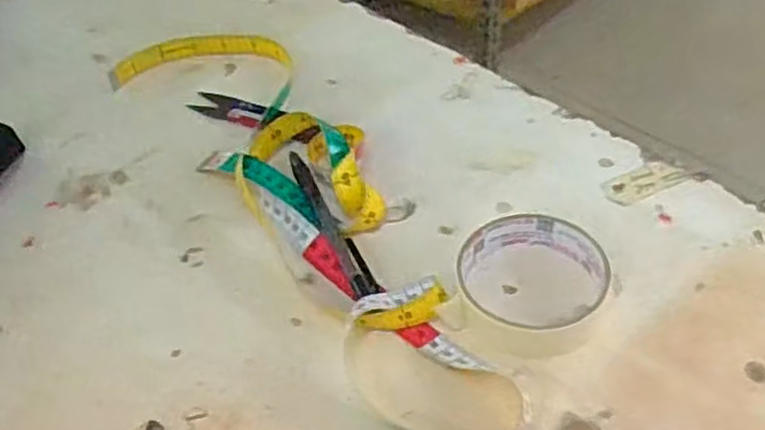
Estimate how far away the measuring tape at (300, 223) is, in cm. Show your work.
Edges: (172, 39), (490, 371)
Physical size: about 30.9 cm
Size in the image = sqrt((490 - 172)^2 + (371 - 39)^2) = 460 px
Focal length: about 760 px
Distance from the camera = focal length * physical size / size in the image = 760 * 30.9 / 460 = 51.1 cm
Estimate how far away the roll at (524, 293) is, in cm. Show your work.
Edges: (456, 278), (612, 278)
Physical size: about 8.8 cm
Size in the image = 612 - 456 = 156 px
Distance from the camera = focal length * physical size / size in the image = 760 * 8.8 / 156 = 42.9 cm
